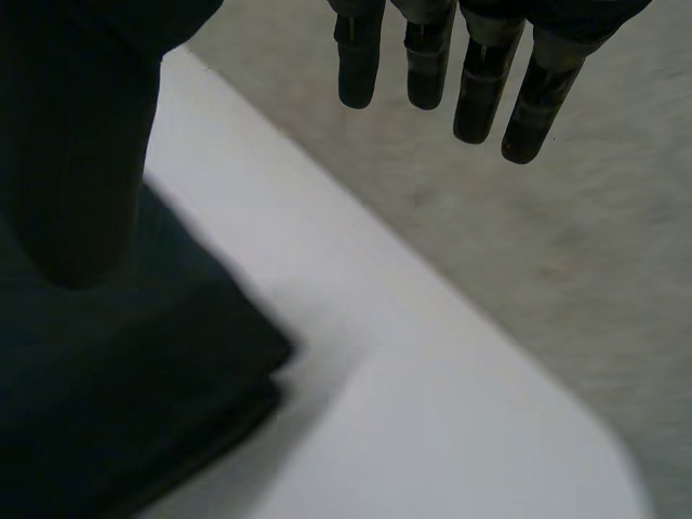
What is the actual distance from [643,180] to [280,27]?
0.547 meters

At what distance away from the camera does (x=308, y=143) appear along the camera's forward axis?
67.4cm

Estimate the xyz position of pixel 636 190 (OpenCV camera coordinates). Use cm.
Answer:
(36.5, -8.1, 52.4)

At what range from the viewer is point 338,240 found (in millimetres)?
540

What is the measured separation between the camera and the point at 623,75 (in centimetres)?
50.2

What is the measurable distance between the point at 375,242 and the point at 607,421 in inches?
16.36

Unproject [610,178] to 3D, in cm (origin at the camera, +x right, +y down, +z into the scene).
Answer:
(33.7, -9.7, 53.2)

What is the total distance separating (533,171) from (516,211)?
0.187 feet

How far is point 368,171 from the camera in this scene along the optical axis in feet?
2.127

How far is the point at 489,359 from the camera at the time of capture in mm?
520

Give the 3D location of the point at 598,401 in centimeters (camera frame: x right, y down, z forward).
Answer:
(36.3, 20.7, 59.8)

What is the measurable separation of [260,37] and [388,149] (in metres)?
0.274

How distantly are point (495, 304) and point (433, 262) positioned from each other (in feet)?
0.358

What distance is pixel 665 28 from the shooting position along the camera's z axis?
47.8cm

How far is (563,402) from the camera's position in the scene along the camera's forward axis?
572 mm

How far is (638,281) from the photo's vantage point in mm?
546

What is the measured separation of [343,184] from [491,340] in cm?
31.5

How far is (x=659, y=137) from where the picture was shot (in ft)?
1.649
